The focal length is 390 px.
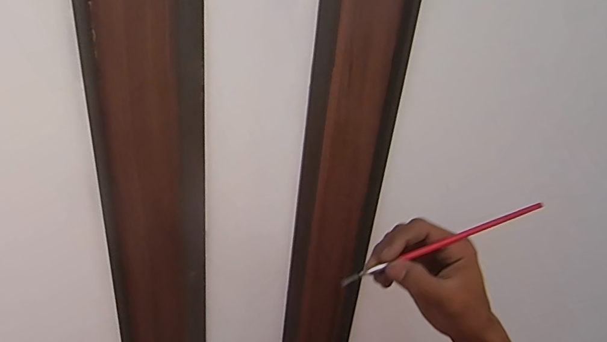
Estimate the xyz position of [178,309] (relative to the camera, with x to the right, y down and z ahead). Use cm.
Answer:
(-15.4, 17.0, 48.3)

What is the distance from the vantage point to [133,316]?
46.5 centimetres

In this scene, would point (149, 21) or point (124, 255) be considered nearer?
point (149, 21)

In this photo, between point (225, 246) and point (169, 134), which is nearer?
point (169, 134)

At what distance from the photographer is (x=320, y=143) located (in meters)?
0.43

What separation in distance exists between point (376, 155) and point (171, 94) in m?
0.23

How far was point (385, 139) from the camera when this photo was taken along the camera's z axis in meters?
0.44

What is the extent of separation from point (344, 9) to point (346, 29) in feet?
0.06

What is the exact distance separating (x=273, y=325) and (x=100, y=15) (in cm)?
42.5

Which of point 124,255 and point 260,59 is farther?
point 124,255

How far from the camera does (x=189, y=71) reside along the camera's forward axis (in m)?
0.36

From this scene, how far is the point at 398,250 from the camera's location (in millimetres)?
338

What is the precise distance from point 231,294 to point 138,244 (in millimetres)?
136

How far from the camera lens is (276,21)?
0.35m

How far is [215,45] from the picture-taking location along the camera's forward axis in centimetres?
35.4

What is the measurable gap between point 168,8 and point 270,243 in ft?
0.91

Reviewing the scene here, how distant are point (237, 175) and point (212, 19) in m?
0.16

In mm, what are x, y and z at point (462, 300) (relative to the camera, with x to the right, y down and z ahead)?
(137, 112, 339)

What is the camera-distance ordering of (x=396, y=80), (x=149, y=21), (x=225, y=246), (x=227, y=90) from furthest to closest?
(x=225, y=246), (x=396, y=80), (x=227, y=90), (x=149, y=21)

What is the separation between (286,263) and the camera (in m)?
0.49

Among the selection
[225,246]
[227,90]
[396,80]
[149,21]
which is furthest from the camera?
[225,246]

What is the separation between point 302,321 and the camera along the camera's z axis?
0.55m

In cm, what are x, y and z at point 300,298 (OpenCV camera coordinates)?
(-0.4, 17.2, 52.9)
